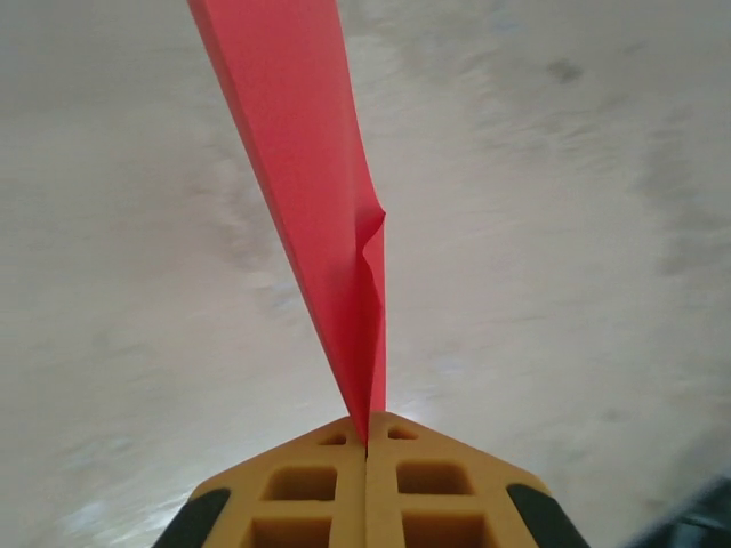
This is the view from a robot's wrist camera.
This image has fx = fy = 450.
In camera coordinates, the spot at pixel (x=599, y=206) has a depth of forty centimetres.
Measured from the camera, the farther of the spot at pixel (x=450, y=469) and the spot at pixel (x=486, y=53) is the spot at pixel (x=486, y=53).
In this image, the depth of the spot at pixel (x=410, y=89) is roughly thirty-one centimetres.
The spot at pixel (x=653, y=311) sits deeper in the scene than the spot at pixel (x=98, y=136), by twenty centimetres.
